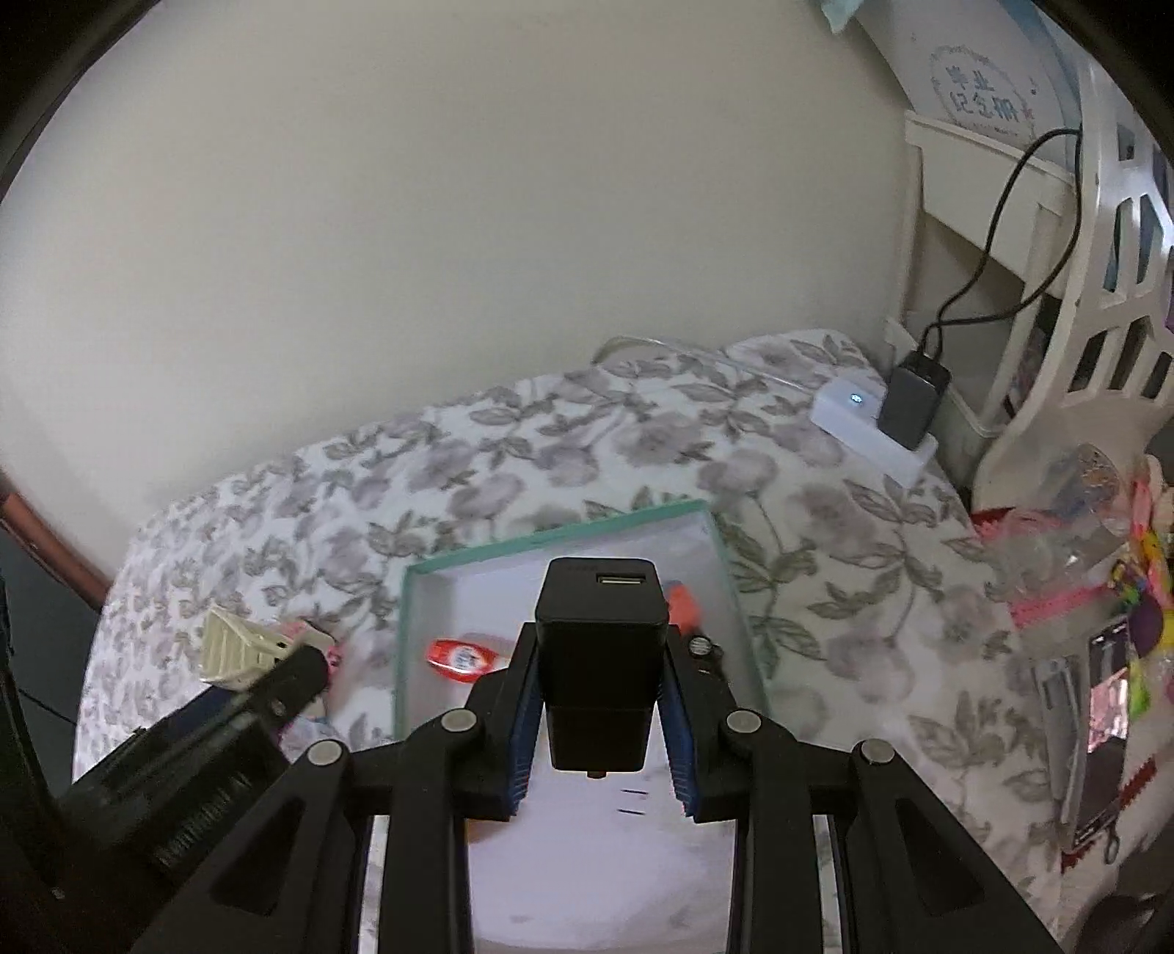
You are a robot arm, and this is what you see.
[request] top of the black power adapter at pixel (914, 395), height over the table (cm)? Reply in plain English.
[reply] It reaches 9.7cm.
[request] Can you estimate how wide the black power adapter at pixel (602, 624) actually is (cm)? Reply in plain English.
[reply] roughly 2.9cm
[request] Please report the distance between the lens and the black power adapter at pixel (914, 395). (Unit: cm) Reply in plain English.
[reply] Roughly 26.5cm from the viewpoint.
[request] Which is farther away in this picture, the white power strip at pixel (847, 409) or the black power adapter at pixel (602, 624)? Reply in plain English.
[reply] Probably the white power strip.
